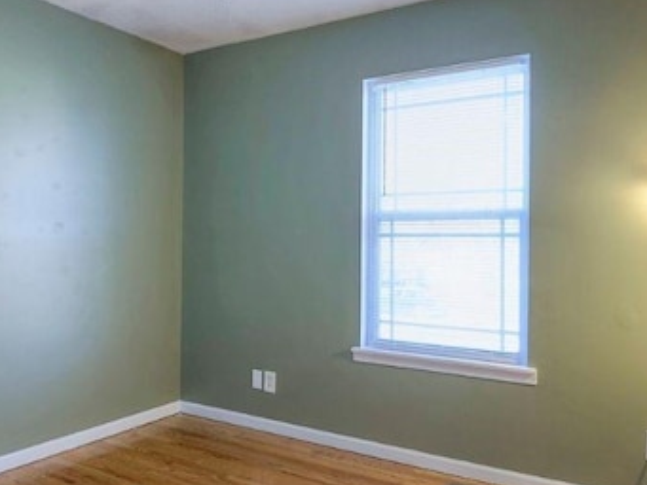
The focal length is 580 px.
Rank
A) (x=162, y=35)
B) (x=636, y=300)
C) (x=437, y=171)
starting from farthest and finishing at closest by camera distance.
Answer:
(x=162, y=35) → (x=437, y=171) → (x=636, y=300)

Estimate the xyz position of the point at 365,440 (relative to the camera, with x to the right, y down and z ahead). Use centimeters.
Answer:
(22, 106, 313)

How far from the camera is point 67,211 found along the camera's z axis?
10.3 ft

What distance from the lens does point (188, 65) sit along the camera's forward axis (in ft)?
12.5

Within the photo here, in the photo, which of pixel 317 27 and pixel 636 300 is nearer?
pixel 636 300

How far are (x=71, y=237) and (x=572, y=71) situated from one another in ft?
8.67

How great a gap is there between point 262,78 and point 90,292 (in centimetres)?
159

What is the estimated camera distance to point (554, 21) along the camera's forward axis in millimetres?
2624

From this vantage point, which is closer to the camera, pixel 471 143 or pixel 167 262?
pixel 471 143

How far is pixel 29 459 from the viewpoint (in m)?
2.96

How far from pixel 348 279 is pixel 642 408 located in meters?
1.49

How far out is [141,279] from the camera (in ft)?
11.8

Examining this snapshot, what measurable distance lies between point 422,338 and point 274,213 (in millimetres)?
1127

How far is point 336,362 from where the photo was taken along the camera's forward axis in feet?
10.6

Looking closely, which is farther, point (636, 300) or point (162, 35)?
point (162, 35)

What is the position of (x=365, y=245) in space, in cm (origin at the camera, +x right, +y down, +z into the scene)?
(22, 1, 317)

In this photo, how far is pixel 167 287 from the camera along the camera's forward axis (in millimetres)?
3770

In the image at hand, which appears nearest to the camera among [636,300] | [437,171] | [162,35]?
[636,300]

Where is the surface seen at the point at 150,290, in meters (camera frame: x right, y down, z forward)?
(-1.08, 0.30, 3.65)

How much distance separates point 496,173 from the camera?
9.19 feet

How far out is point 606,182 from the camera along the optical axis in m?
2.52

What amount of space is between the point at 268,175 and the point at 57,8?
1421 mm

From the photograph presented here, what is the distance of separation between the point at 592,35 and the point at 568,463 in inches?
74.3
